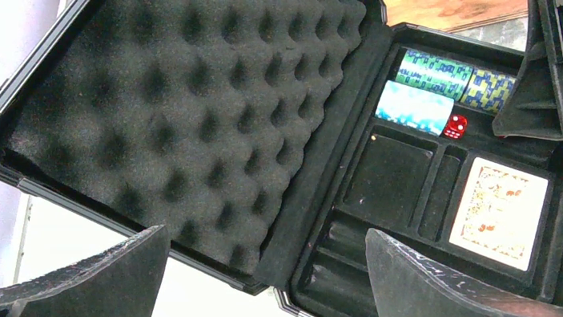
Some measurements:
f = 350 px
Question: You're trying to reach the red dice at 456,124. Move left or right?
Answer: Hmm, right.

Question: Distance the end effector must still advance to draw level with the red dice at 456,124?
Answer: Roughly 0.196 meters.

